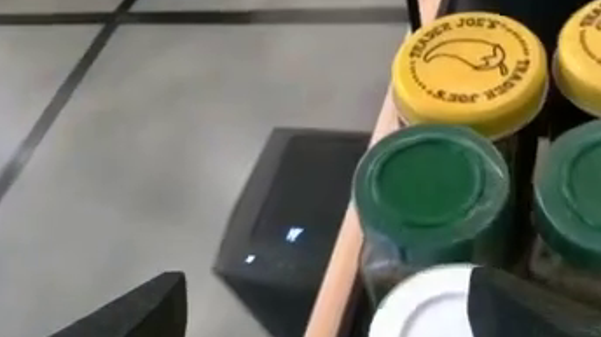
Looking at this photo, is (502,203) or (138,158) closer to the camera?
(502,203)

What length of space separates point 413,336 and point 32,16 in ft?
8.66

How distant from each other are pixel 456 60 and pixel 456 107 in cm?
1.9

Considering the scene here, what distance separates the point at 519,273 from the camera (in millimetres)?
169

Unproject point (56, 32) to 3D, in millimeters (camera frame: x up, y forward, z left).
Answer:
(546, 2254, 980)

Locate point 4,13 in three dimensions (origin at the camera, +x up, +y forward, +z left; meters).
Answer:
(0.693, 2.496, 1.323)

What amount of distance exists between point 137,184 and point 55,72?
0.77 meters

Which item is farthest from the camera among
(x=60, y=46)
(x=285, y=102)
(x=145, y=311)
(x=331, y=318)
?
(x=60, y=46)

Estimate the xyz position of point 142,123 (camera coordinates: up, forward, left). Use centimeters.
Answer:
(14.1, 176.1, 49.6)

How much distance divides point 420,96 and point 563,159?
0.05 metres

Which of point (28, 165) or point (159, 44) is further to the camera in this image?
point (159, 44)

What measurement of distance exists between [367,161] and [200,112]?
62.57 inches

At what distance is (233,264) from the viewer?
2.223 feet

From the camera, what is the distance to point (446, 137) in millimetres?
166

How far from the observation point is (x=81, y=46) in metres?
2.14

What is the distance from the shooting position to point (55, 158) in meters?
1.78

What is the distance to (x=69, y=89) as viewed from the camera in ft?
6.52

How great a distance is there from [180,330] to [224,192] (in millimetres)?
1414

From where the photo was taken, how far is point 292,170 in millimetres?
744

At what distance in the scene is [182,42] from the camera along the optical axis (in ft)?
6.42

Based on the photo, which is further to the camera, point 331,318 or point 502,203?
point 331,318

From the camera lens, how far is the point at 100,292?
140.4 cm

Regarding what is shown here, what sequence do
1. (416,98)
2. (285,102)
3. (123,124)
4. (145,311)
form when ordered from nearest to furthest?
(145,311), (416,98), (285,102), (123,124)
